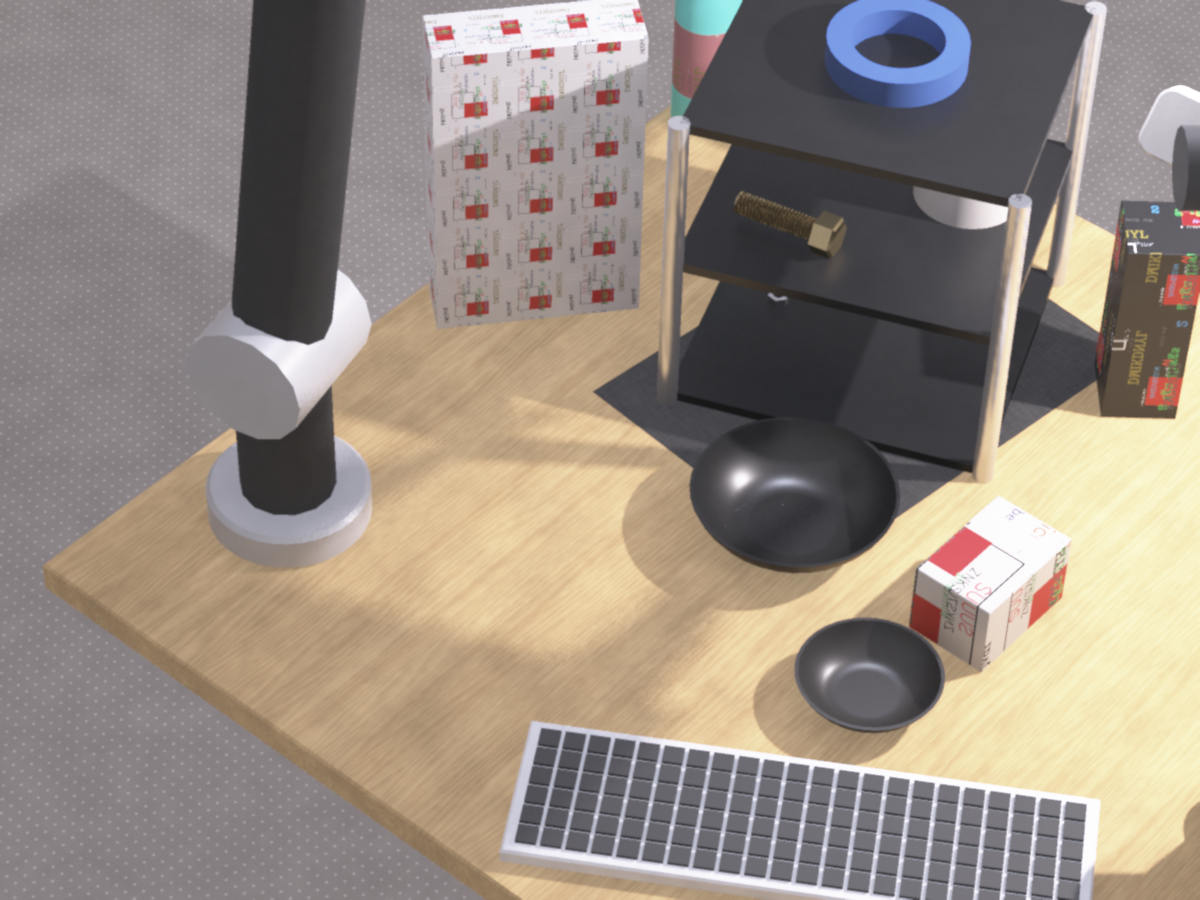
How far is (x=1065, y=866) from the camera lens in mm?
2503

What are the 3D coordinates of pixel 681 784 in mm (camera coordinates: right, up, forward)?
(61, -251, 2556)

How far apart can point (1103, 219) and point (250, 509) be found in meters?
1.771

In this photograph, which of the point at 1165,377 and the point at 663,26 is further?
the point at 663,26

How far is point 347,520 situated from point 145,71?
5.884 feet

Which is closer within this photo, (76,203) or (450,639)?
(450,639)

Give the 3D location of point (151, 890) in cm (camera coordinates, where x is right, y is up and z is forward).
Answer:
(-45.3, -44.5, 344.2)

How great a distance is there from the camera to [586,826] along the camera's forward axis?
2.522 metres

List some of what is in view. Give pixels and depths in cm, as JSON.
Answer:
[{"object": "bowl", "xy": [869, 674], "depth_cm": 265.1}, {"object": "keyboard", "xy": [788, 824], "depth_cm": 252.6}]

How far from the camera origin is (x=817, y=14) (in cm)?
276.8

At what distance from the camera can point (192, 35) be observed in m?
4.441

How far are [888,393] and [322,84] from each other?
2.229 ft

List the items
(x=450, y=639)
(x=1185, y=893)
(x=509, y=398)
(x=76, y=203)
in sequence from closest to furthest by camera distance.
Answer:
(x=1185, y=893)
(x=450, y=639)
(x=509, y=398)
(x=76, y=203)

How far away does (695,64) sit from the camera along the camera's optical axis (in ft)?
10.070

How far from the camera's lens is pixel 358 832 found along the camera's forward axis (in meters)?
3.500

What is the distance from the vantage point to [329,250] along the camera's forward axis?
253.4 centimetres

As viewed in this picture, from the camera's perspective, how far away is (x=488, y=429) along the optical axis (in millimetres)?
2844

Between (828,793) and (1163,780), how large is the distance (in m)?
0.260
